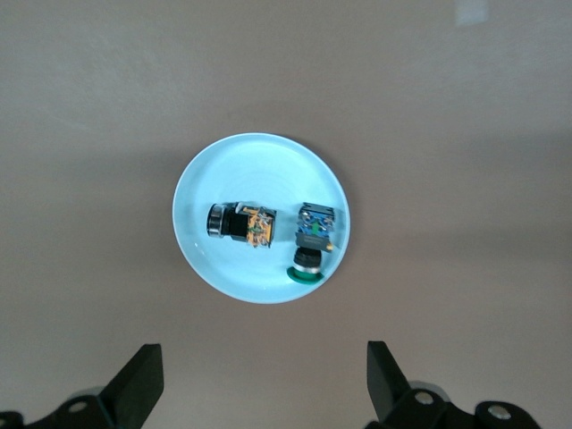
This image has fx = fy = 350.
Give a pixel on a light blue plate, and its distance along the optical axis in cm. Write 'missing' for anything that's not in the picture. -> (259, 161), 35.3 centimeters
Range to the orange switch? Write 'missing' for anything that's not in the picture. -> I'd estimate 34.8 centimeters.
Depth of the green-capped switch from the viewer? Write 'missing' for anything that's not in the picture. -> The camera is 34.4 centimeters from the green-capped switch.
